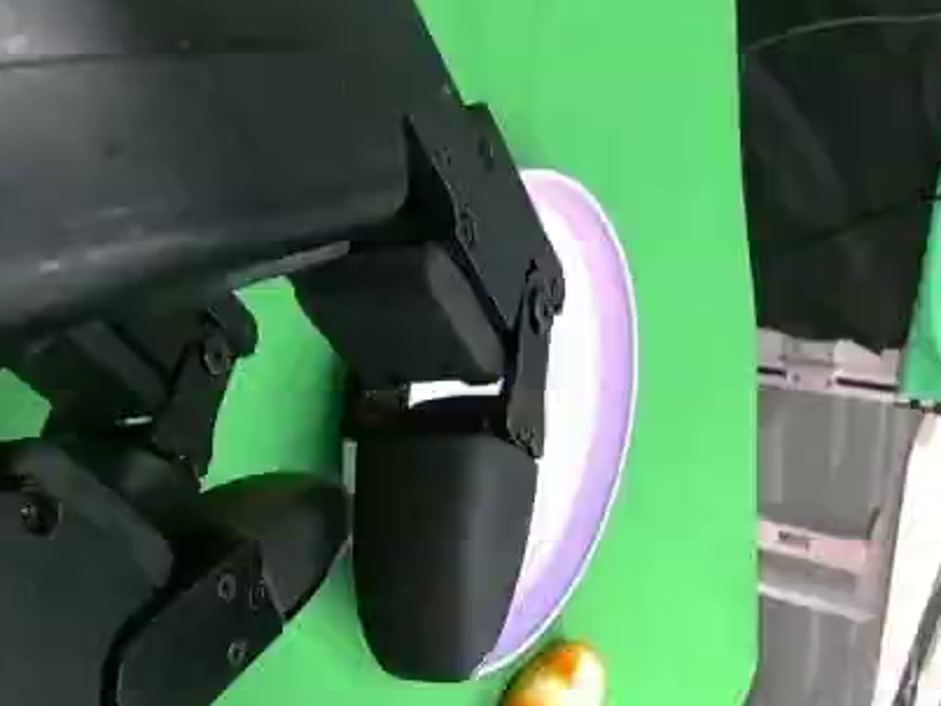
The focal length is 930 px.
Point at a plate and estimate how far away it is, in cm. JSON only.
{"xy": [603, 349], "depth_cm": 42.9}
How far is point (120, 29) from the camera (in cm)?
6.6
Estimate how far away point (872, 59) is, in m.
0.898
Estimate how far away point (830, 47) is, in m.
0.911
